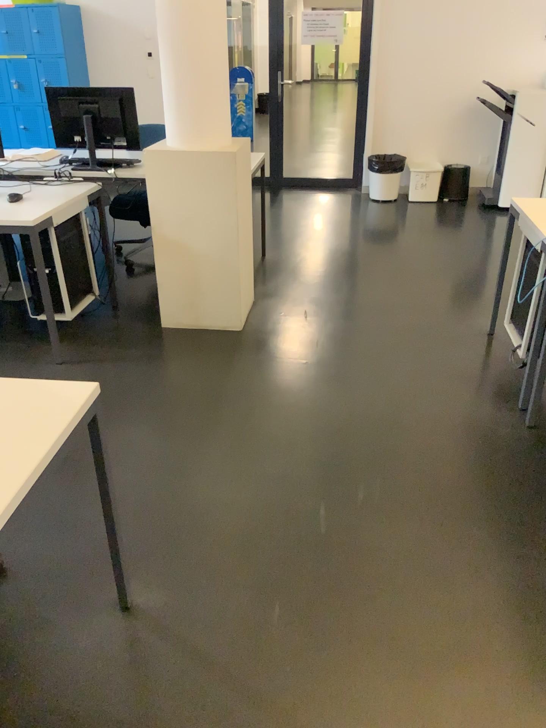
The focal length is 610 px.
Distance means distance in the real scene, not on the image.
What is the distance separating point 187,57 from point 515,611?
2644 millimetres

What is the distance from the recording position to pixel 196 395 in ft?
9.15

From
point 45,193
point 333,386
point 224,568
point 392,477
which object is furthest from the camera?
point 45,193

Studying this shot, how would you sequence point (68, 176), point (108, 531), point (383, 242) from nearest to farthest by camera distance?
point (108, 531), point (68, 176), point (383, 242)

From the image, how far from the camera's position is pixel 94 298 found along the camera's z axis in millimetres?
3498

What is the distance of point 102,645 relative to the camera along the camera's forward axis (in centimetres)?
162

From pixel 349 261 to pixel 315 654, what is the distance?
3287mm

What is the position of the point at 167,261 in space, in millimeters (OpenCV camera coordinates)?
(-557, -506, 3256)

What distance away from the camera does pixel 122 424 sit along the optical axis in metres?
2.58

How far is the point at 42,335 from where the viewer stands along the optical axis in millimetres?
3398

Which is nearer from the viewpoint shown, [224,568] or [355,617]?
[355,617]

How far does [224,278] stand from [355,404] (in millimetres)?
1087

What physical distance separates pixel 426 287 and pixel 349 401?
5.15ft

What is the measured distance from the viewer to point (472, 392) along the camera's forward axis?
2.78 meters

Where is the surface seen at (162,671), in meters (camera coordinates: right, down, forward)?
(-0.28, 0.81, 1.56)

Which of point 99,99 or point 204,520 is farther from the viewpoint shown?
point 99,99

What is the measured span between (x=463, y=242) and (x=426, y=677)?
4.02m

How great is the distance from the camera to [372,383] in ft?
9.39

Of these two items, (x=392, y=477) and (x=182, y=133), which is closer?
(x=392, y=477)

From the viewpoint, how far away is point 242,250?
3340 millimetres

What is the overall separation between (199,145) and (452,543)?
2.17 metres

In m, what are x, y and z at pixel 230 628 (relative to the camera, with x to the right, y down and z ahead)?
(-0.11, 0.75, 1.67)

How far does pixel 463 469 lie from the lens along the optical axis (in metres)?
2.28
